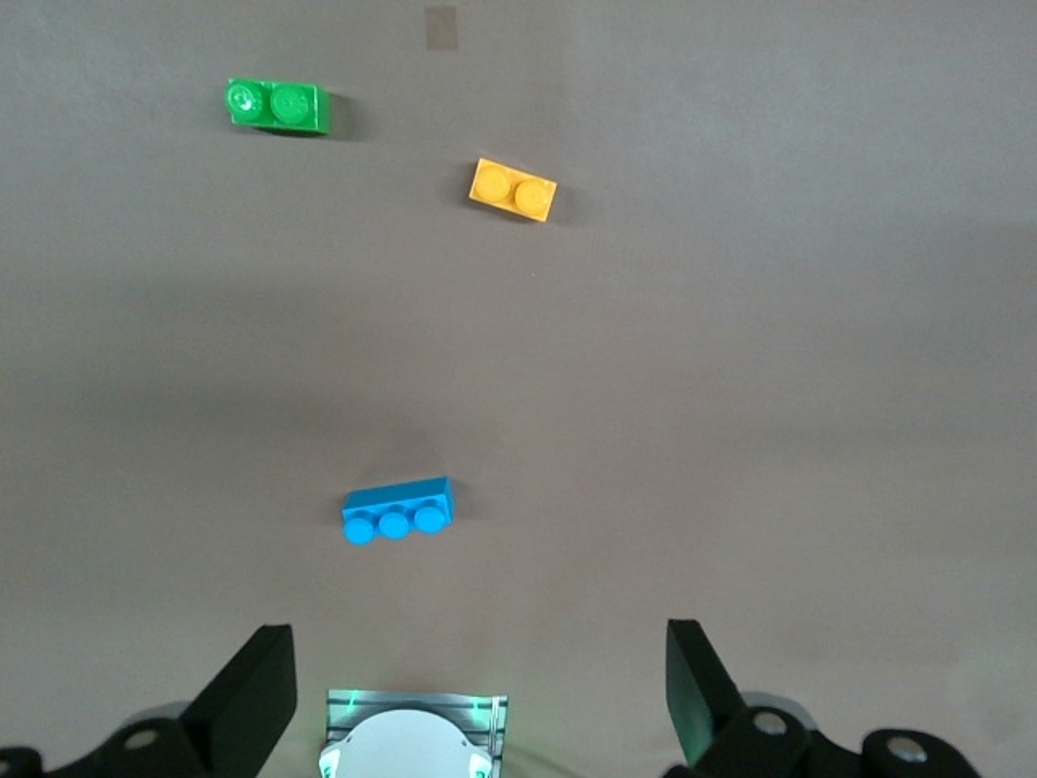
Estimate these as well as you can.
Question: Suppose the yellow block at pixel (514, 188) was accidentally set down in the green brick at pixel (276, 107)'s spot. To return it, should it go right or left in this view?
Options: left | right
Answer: right

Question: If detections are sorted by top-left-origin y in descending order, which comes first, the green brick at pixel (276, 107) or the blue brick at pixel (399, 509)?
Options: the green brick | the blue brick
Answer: the blue brick

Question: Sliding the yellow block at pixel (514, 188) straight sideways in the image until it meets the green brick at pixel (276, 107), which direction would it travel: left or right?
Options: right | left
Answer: left

